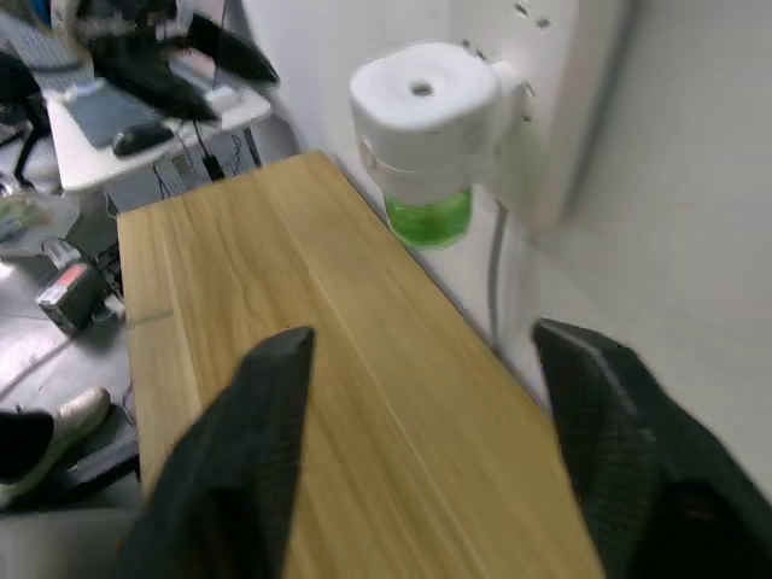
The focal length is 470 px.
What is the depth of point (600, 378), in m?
0.074
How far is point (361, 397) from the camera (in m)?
0.392
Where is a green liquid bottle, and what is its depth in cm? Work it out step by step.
Pixel: (436, 228)
Edges: (391, 223), (471, 217)
Size in the image = √((471 - 391)² + (223 - 217)²) = 80 px
Actual size ≈ 3.8 cm
Distance = focal length · actual size / size in the image = 470 · 3.8 / 80 = 22.3 cm
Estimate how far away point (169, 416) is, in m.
0.397
